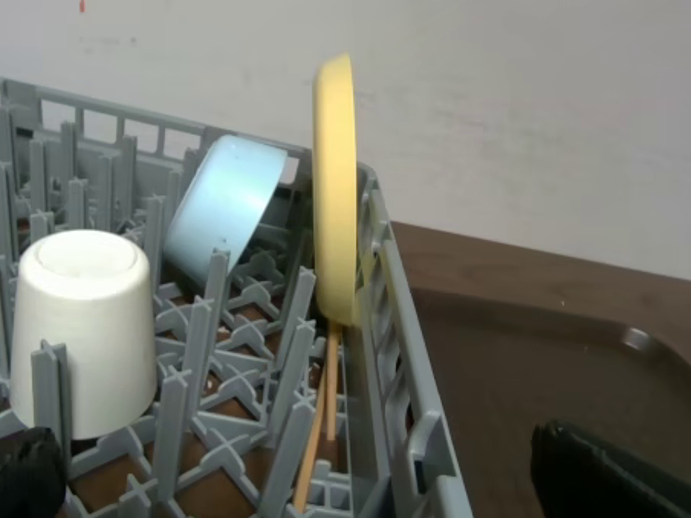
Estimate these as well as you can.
Input: To grasp the blue bowl, what opening width is needed? Report lengths in mm. Tell me briefly.
Output: Just about 50 mm.
Input: Guess the length of the blue bowl. Report lengths in mm. Answer in a sentence.
Output: It comes to about 99 mm.
Input: Tell me which of the cup at (x=84, y=281) and the blue bowl sits nearer to the lens. Answer in a sentence.
Output: The cup is the nearer one.
